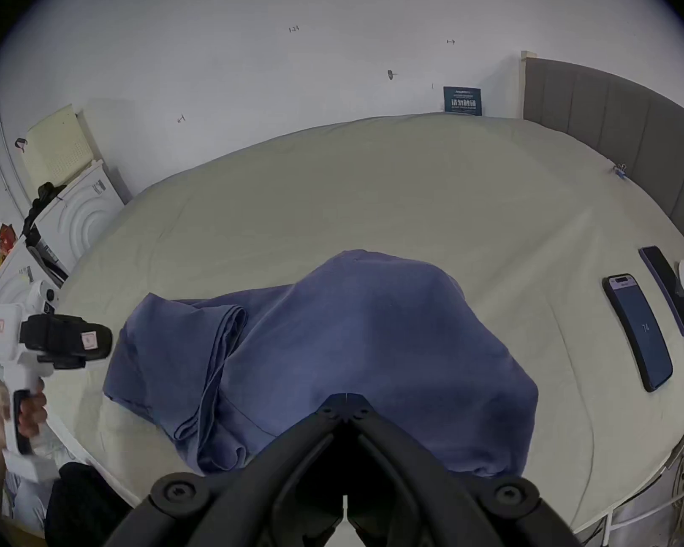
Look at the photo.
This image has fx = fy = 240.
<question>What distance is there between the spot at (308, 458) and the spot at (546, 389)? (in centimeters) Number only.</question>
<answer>19.2</answer>
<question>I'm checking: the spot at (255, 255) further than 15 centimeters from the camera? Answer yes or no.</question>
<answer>yes</answer>
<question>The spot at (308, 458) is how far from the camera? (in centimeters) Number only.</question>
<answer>5.8</answer>
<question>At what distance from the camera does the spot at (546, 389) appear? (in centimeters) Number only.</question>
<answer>12.9</answer>
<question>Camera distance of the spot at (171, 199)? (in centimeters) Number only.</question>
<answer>66.1</answer>
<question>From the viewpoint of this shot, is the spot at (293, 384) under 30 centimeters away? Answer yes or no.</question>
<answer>yes</answer>
